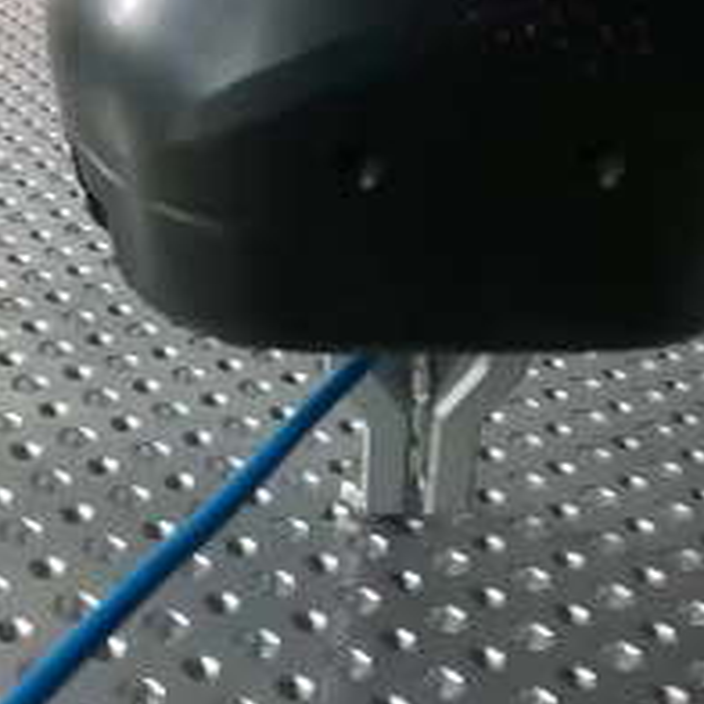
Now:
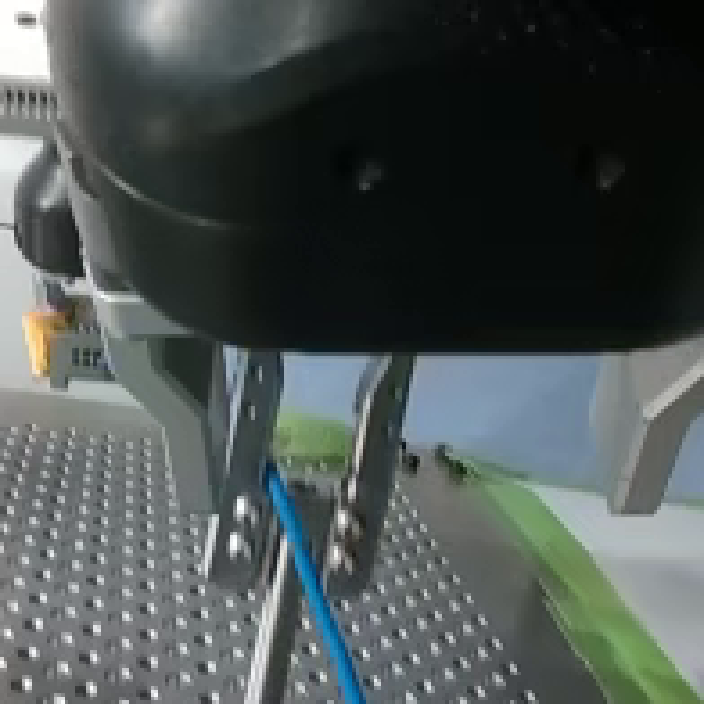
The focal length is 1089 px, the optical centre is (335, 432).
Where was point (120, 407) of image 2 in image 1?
hidden
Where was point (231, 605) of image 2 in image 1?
hidden
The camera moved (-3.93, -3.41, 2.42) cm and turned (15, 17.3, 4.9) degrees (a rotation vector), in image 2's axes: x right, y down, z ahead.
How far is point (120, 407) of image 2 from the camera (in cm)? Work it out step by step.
Match in image 1: hidden, so can't triangulate
Depth by eye ≈ 65.5 cm
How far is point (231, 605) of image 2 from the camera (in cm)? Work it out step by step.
Match in image 1: hidden, so can't triangulate
Depth by eye ≈ 43.1 cm
